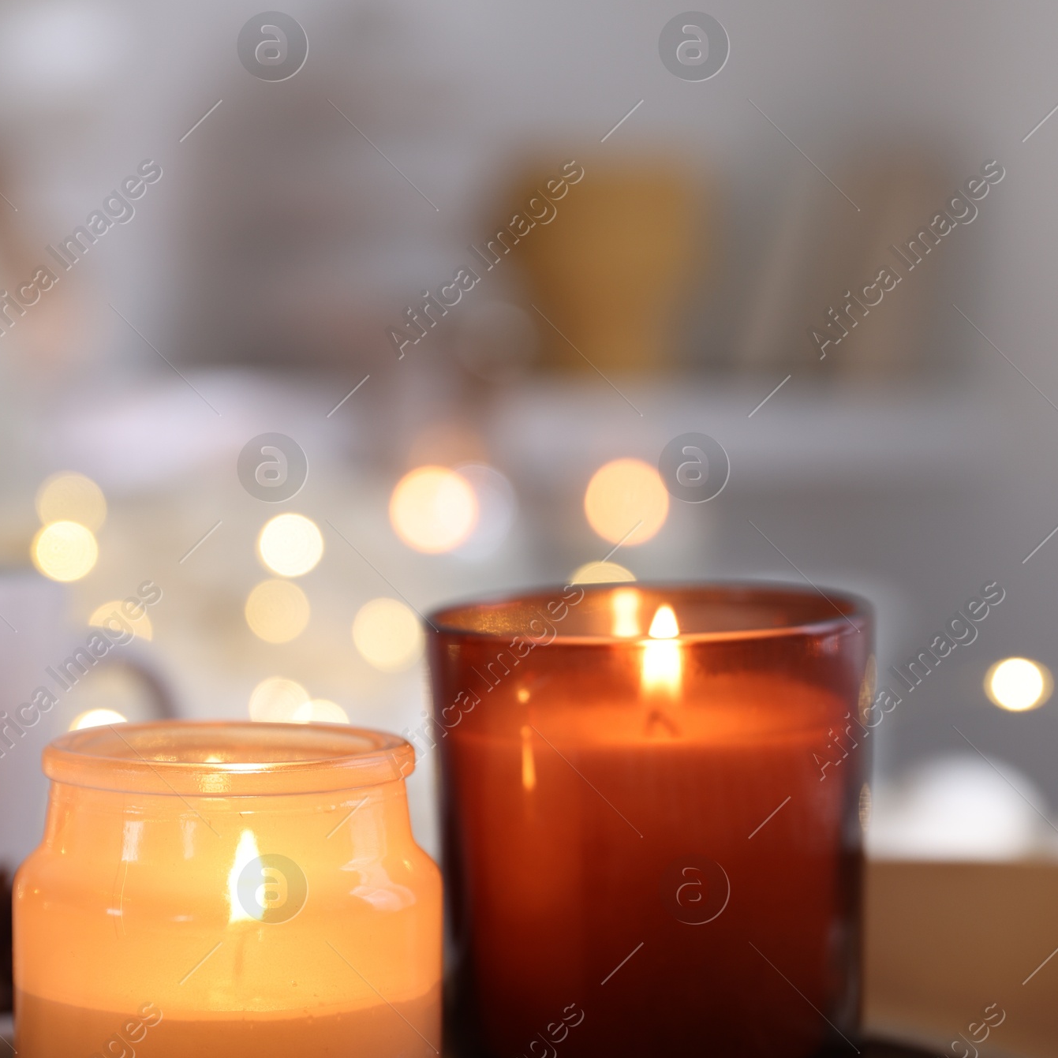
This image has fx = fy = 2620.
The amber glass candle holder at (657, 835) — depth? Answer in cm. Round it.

Roughly 47 centimeters from the viewpoint.

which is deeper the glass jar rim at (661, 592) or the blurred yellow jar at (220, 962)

That's the glass jar rim.

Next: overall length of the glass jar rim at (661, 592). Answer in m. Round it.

About 0.09 meters, I think.

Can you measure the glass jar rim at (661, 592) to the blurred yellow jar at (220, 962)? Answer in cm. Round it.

About 15 centimeters apart.

